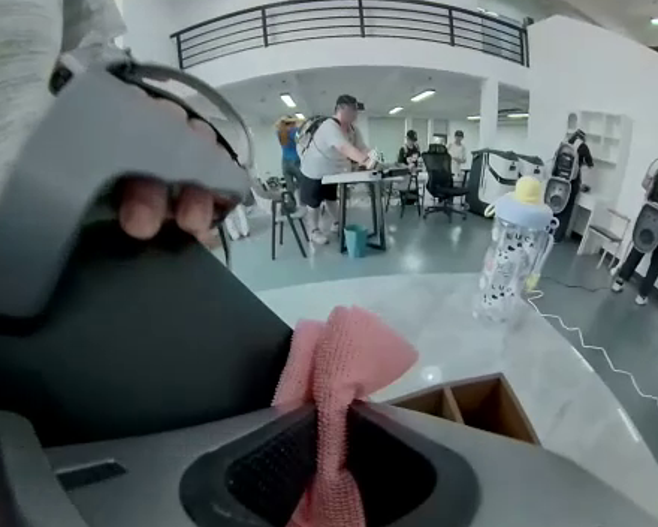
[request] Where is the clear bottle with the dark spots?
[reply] On the white table
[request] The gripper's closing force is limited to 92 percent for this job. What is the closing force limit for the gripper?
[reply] The gripper's closing force is limited to 92 percent.
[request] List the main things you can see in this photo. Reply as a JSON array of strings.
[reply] ["pink cloth", "gripper", "clear bottle with a yellow top", "brown divided box", "white table", "white cable", "people", "office chair", "bin", "balcony railing"]
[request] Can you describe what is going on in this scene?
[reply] A hand-held gripper is holding a pink cloth over a white table with a bottle and a brown divided box on it. Behind it is a bright, open room where several people are standing, some of them wearing backpacks, with desks and chairs around them. A black railing runs along a balcony above.
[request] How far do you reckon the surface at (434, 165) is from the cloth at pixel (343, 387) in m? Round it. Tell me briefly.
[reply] The distance is about 3.8 m.
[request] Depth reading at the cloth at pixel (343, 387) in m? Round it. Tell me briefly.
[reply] 0.1 m or so.
